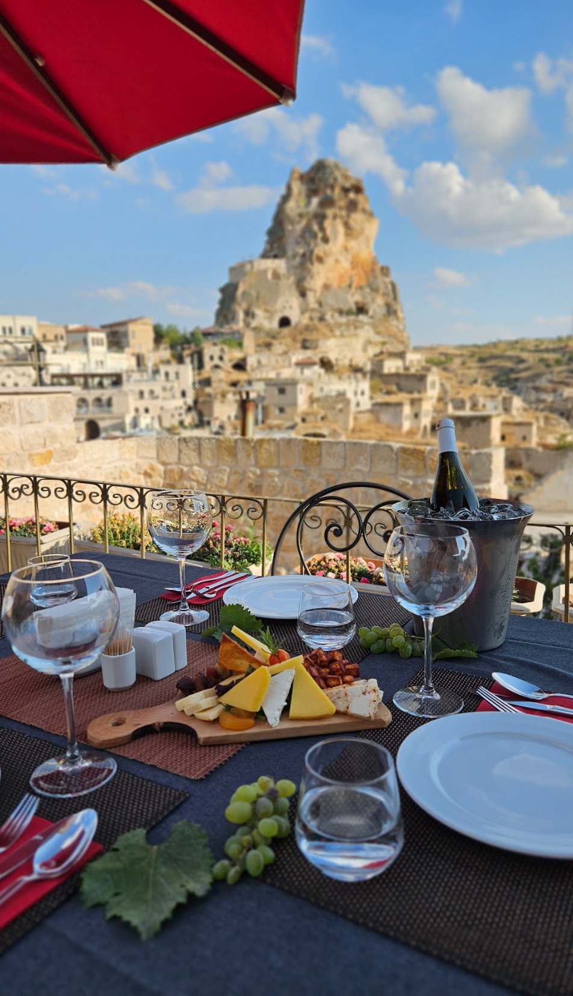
How long is the wine glass at x=430, y=596, measured along its longest visible side?
(A) 20.8 in
(B) 8.6 in
(C) 13.4 in
(D) 5.5 in
B
The green grape bunch at x=254, y=827 and the round white plate at x=272, y=595: which one is nearer to the camera?
(A) the round white plate
(B) the green grape bunch
B
From this photo, how wide is the metal ice bucket?
(A) 5.1 in
(B) 12.0 in
(C) 7.8 in
(D) 3.3 in
C
Width of the wine glass at x=430, y=596 please.
(A) 1.7 in
(B) 6.7 in
(C) 3.4 in
C
The metal ice bucket and the wine glass at x=430, y=596: which of them is farther from the lens?
(A) the metal ice bucket
(B) the wine glass
A
how wide would u say the green grape bunch at x=254, y=827 is
(A) 1.2 in
(B) 2.3 in
B
Longest side of the round white plate at x=272, y=595 — how long?
(A) 5.0 in
(B) 8.3 in
B
Before I go further, how long is the woven placemat at x=287, y=628?
(A) 16.8 in
(B) 27.7 in
A
